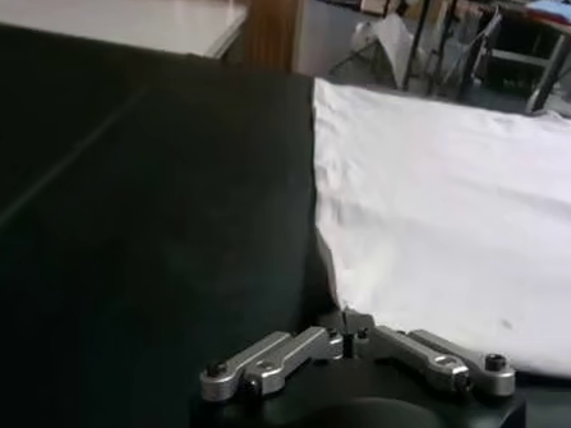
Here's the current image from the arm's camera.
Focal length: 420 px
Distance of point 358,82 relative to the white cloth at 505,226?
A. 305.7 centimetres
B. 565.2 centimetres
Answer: A
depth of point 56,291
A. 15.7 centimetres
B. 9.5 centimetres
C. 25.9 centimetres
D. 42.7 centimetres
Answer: C
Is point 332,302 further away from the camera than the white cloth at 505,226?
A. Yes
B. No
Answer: B
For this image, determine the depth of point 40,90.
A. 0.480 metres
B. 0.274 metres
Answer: A
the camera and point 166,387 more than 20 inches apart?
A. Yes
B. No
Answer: B
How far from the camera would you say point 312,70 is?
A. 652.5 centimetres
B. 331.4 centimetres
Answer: B
